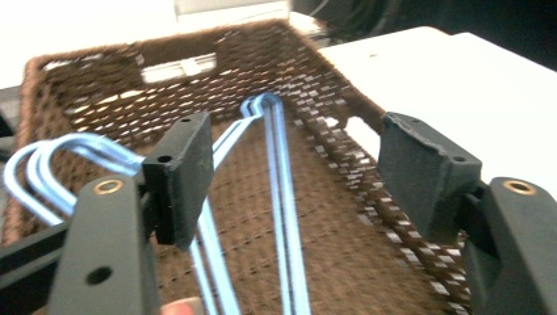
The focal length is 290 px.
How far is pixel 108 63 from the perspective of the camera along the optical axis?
0.272 meters

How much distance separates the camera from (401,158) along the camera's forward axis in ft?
0.328

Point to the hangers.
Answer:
(279, 197)

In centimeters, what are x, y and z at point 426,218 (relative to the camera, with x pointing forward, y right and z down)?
(8.8, 4.6, 1.9)

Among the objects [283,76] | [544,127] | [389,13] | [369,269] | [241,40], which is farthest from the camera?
[389,13]

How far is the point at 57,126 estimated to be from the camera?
0.833 ft

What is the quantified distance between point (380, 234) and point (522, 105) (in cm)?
38.0

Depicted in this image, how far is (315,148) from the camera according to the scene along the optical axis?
34.4 cm

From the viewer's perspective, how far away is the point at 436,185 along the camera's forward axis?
0.271 feet

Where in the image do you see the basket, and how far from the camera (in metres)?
[99, 84], 0.280 metres

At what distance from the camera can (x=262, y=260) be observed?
0.823 ft

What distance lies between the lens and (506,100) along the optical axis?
1.517ft

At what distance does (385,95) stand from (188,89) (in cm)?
30.1

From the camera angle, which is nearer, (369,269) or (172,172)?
(172,172)

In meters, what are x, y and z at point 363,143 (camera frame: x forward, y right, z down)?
(0.276, 0.084, -0.013)

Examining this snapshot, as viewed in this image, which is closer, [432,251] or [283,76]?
[432,251]

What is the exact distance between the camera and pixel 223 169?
0.321m

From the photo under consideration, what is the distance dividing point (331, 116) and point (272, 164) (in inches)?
3.40

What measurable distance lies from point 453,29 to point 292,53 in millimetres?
1316
